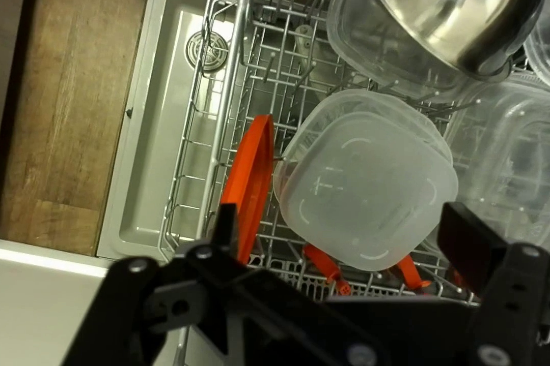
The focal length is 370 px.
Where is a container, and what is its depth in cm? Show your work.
Location: (365, 178)
Endpoints: (319, 248), (413, 109)
Apparent size = √((413 - 319)² + (248 - 109)²) = 168 px
Actual size ≈ 16.6 cm
Distance = focal length × actual size / apparent size = 370 × 16.6 / 168 = 36.6 cm
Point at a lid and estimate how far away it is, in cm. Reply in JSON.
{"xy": [250, 176], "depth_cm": 30.5}
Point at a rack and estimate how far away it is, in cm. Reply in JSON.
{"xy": [266, 83], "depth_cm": 43.5}
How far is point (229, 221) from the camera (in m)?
0.138
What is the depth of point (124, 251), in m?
0.741
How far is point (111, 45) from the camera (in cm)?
89.1
